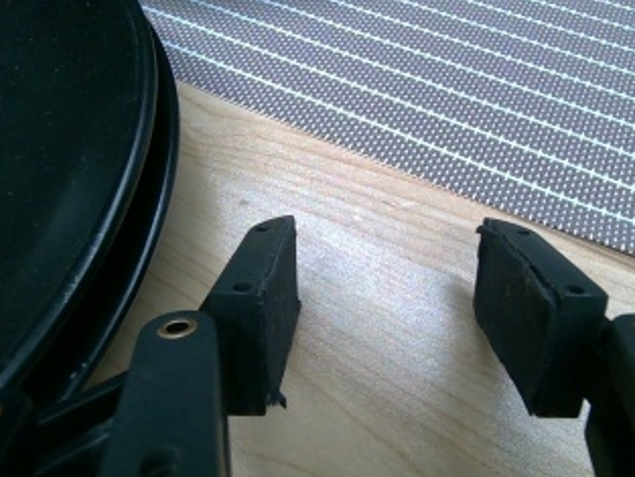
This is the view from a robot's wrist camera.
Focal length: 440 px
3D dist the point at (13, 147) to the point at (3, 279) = 3.9 cm
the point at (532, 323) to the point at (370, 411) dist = 4.4 cm
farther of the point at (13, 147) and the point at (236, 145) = The point at (236, 145)
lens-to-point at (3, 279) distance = 9.4 cm
